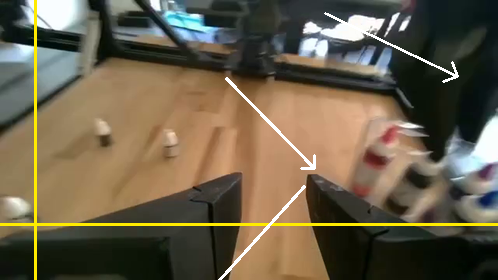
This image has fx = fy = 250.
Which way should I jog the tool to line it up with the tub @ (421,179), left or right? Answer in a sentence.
To center on the tub @ (421,179), the arm must translate right.
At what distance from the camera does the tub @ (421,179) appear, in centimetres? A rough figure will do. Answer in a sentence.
The tub @ (421,179) appears at a camera distance of 32 centimeters.
